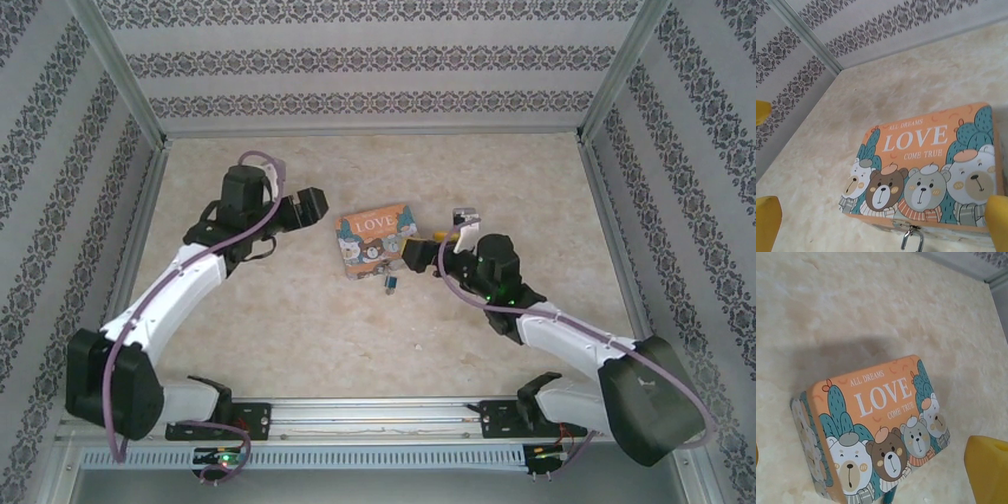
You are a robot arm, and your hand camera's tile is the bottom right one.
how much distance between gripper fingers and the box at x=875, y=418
Close to 174mm.
